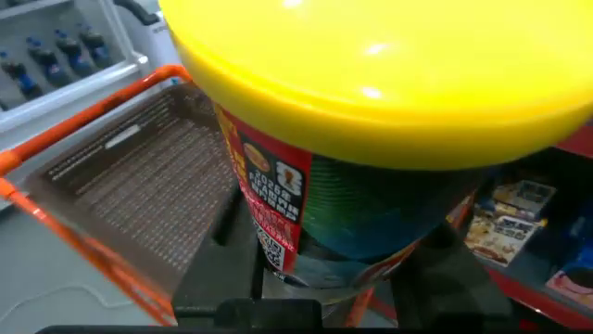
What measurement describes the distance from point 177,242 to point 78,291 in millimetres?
930

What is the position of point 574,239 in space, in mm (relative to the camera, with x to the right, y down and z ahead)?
(587, 146, 649)

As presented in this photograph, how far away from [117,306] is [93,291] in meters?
0.13

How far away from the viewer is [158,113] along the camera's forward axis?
64.6cm

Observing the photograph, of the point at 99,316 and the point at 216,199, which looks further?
the point at 99,316

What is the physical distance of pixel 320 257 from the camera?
6.8cm

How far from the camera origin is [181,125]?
0.67 m

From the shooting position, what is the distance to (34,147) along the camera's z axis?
52.4 centimetres

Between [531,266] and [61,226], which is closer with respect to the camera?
[61,226]

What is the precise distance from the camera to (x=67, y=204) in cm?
51.9

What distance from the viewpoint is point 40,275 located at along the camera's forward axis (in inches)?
46.54

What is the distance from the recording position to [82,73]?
136.3cm

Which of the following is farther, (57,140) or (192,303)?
(57,140)

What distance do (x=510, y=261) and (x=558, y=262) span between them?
9.2cm

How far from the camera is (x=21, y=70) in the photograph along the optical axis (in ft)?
4.22

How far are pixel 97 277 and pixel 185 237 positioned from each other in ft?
2.95

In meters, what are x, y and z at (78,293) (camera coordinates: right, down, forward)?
(-0.780, 0.444, 1.114)

